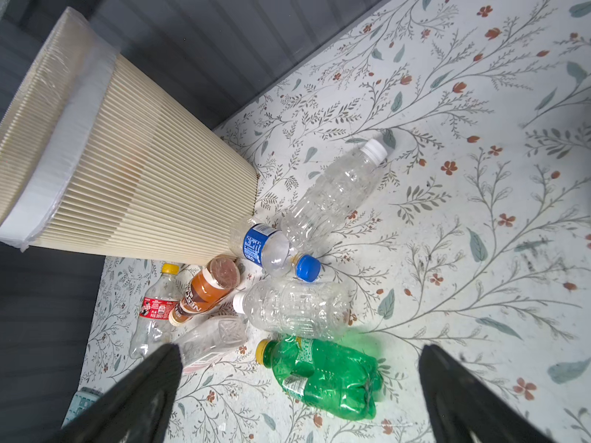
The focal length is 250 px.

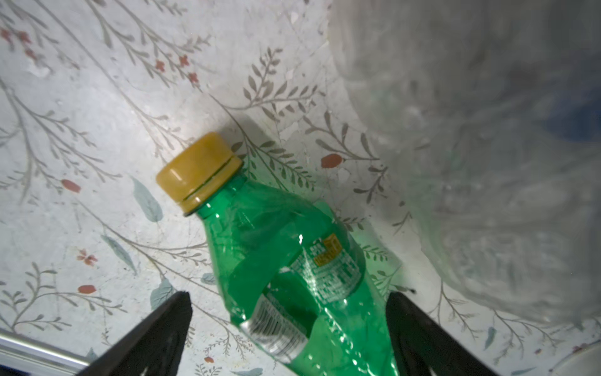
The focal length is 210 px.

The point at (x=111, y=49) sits 8.3 cm from the camera.
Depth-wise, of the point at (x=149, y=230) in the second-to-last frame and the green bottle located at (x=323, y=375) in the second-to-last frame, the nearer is the green bottle located at (x=323, y=375) in the second-to-last frame.
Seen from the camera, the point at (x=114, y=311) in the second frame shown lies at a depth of 14.3 cm.
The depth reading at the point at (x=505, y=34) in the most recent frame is 8.9 cm.
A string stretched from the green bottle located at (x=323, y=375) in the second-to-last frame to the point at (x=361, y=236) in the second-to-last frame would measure 15.9 cm.
